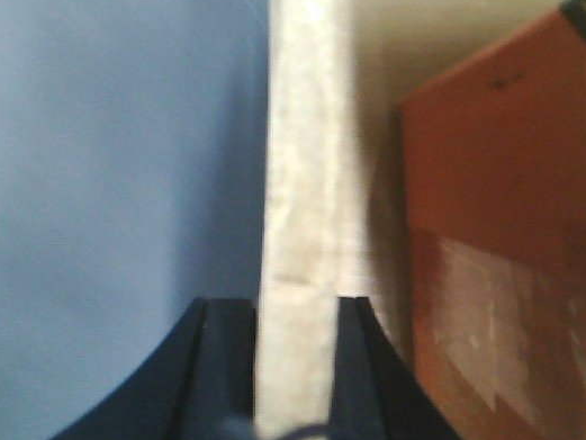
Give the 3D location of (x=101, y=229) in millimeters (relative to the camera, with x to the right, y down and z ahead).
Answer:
(-109, 5, 317)

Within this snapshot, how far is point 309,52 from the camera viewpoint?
0.08 m

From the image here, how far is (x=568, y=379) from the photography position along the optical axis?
0.408 feet

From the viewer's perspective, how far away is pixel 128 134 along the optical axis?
1.060ft

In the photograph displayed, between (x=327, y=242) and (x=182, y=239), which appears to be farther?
(x=182, y=239)

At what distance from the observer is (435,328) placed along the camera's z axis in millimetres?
213

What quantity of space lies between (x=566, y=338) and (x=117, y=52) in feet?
0.95

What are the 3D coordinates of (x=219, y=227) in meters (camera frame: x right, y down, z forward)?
(-0.041, 0.004, 0.313)

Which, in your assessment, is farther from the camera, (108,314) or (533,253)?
(108,314)

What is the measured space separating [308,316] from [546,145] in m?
0.07

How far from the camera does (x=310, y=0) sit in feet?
0.24

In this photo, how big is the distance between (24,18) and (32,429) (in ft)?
0.76

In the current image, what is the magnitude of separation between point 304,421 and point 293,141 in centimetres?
3.8

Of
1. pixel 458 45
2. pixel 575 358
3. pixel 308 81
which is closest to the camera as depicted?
pixel 308 81

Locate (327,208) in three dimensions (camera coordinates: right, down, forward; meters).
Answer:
(0.005, -0.002, 0.079)

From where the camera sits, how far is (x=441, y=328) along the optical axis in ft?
0.68

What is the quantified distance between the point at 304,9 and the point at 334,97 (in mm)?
13

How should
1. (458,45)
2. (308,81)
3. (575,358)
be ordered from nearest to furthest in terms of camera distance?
(308,81) → (575,358) → (458,45)

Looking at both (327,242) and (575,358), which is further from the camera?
(575,358)

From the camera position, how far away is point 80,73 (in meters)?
0.33

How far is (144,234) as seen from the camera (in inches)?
12.53

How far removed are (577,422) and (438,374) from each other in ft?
0.30

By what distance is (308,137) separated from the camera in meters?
0.08
